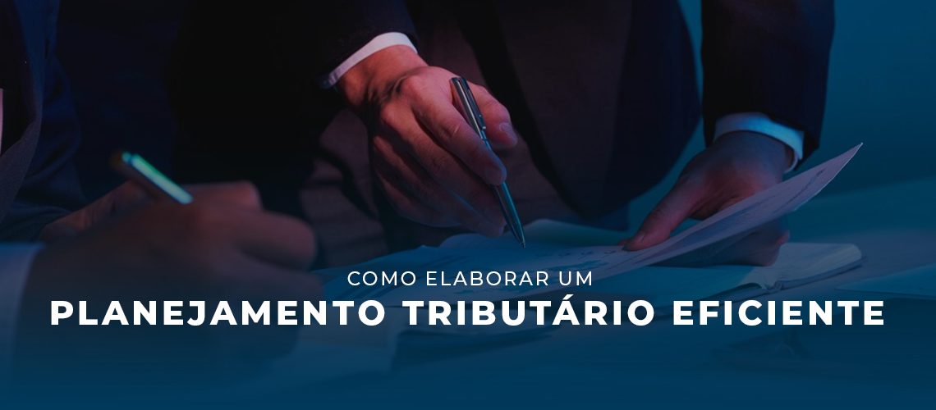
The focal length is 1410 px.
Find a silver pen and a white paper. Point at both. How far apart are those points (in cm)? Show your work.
Silver pen: at (482, 133), depth: about 105.1 cm
White paper: at (575, 257), depth: about 104.8 cm
Gap across the image: about 11.6 cm
Depth gap = 105.1 - 104.8 = 0.3 cm
Total distance = sqrt(gap across the image^2 + depth gap^2) = sqrt(11.6^2 + 0.3^2) = 11.6 cm
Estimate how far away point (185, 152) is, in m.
1.505
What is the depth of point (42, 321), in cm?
78.4
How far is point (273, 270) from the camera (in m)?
0.763
